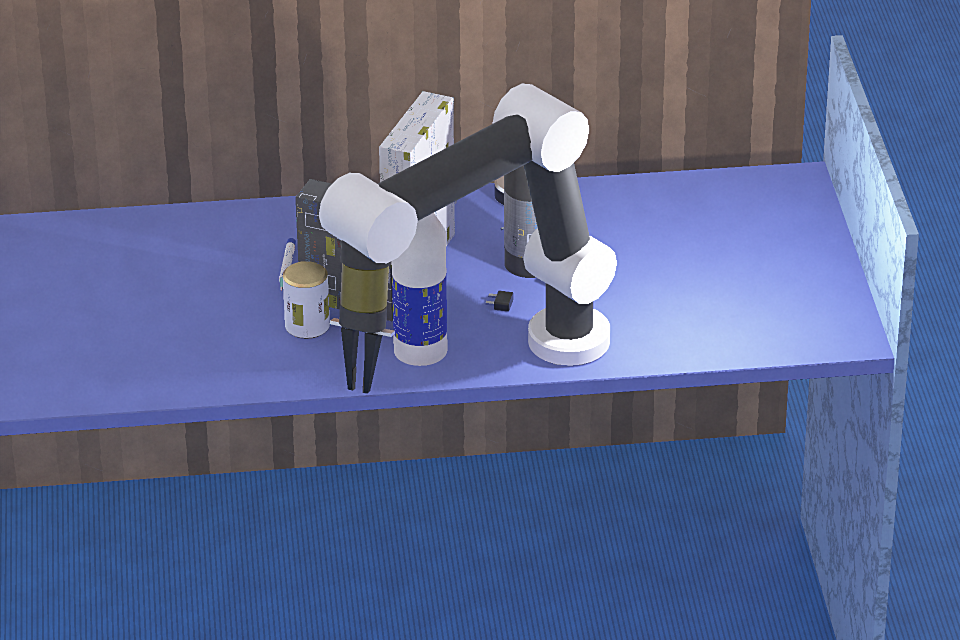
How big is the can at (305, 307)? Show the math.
True size ≈ 12.7 cm
Endpoints: (304, 261), (307, 338)
Size in pixels = √((307 - 304)² + (338 - 261)²) = 77 px
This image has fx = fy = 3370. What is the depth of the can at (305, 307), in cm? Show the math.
Depth = focal length · true size / size in pixels = 3370 · 12.7 / 77 = 555.8 cm
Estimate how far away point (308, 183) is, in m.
5.555
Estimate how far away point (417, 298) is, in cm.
541.5
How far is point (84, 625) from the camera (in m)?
6.230
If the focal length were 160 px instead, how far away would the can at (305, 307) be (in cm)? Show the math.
Depth = focal length · true size / size in pixels = 160 · 12.7 / 77 = 26.4 cm
